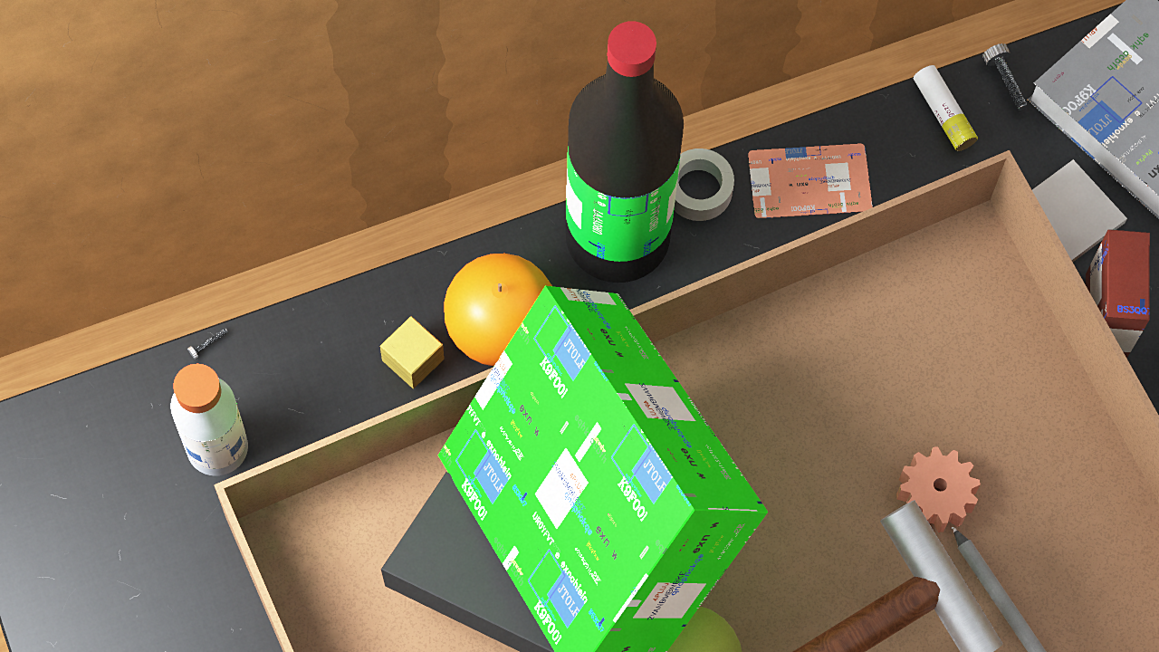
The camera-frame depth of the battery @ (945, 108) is 1.97 m.
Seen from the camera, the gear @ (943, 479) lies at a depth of 1.86 m.
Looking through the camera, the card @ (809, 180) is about 1.97 m away.
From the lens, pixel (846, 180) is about 1.97 m away.
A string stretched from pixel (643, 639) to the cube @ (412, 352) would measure 0.29 m.
